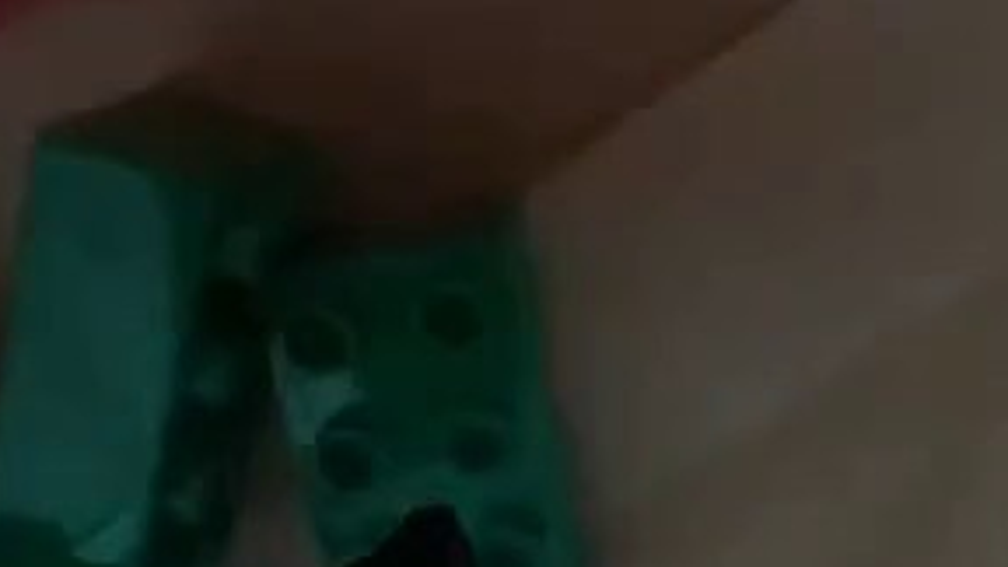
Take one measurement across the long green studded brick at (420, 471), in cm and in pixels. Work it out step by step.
Real size ≈ 3.4 cm
Opposite edges: (305, 493), (560, 446)
Size in pixels = √((560 − 305)² + (493 − 446)²) = 259 px
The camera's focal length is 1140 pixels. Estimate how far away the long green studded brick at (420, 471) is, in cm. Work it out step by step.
Depth = focal length × real size / size in pixels = 1140 × 3.4 / 259 = 15.0 cm
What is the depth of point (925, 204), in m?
0.16
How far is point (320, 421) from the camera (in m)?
0.15
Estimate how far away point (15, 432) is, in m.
0.14
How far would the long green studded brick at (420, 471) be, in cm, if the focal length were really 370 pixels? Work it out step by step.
Depth = focal length × real size / size in pixels = 370 × 3.4 / 259 = 4.9 cm
